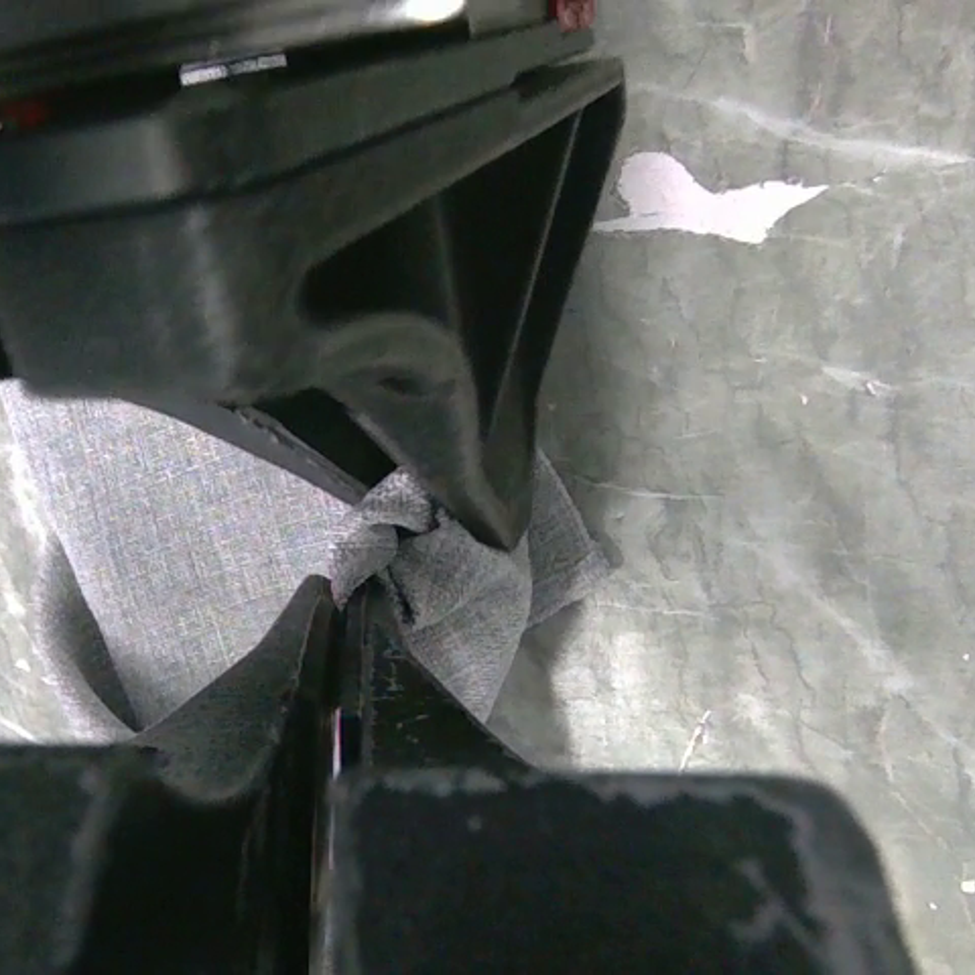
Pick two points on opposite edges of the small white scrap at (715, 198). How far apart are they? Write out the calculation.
True size ≈ 3.1 cm
Opposite edges: (619, 191), (801, 205)
Size in the image = √((801 − 619)² + (205 − 191)²) = 183 px
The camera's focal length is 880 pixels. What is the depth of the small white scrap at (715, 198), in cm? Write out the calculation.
Distance = focal length × true size ÷ size in the image = 880 × 3.1 ÷ 183 = 14.9 cm
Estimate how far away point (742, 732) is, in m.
0.169
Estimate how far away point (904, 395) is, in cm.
14.6
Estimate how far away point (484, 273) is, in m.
0.122
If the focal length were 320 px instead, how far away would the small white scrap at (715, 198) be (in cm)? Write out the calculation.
Distance = focal length × true size ÷ size in the image = 320 × 3.1 ÷ 183 = 5.4 cm
